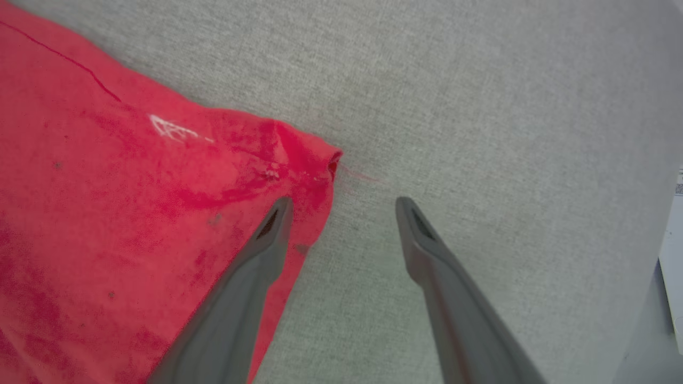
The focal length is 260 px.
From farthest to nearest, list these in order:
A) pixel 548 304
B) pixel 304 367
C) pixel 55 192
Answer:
pixel 548 304
pixel 304 367
pixel 55 192

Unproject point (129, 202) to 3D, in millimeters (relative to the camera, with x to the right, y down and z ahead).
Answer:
(-92, 6, 112)

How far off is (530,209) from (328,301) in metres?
0.132

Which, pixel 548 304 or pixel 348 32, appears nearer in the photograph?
pixel 348 32

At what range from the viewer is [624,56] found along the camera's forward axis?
17.3 cm

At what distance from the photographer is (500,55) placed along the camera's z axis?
149mm

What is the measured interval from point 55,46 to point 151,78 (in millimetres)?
38

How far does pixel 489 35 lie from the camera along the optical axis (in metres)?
0.147

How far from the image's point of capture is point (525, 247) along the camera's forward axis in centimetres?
15.7

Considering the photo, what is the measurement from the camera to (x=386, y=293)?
140 mm

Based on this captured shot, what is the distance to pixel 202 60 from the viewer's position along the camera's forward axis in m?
0.117

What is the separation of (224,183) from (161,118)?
0.038 m

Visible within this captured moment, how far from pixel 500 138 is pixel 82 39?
0.682 feet

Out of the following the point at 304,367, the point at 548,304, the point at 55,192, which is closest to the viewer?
the point at 55,192

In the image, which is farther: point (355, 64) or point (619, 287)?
point (619, 287)

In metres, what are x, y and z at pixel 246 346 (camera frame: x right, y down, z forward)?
(-0.024, 0.040, 0.065)

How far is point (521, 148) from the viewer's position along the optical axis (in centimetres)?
15.3

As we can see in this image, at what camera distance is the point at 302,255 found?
128mm

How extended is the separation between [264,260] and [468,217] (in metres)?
0.118

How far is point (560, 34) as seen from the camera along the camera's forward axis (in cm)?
15.9

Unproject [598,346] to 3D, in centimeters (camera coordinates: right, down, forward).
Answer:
(19.2, 11.7, 18.2)

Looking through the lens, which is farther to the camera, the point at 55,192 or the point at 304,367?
the point at 304,367

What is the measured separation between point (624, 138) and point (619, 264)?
0.091 m
